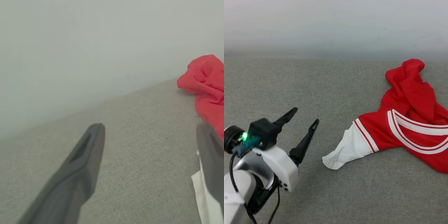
Operator: How far does the spot at pixel (146, 197) lie from the point of view of this shot? Roughly is fine.
Robot: roughly 260 mm
Operator: Find the real distance, not the image one, between the spot at pixel (146, 197) and the spot at pixel (39, 4). Roughly is fine.
Robot: roughly 434 mm
Operator: How much depth separates the spot at pixel (212, 77) from the spot at pixel (39, 4)? Roughly is fine.
Robot: roughly 131 mm
Operator: Say the depth of the spot at pixel (114, 185). Roughly is fine.
Robot: roughly 285 mm
Operator: Estimate the distance between the camera and the spot at pixel (4, 115). Roughly is fine.
Robot: roughly 594 mm
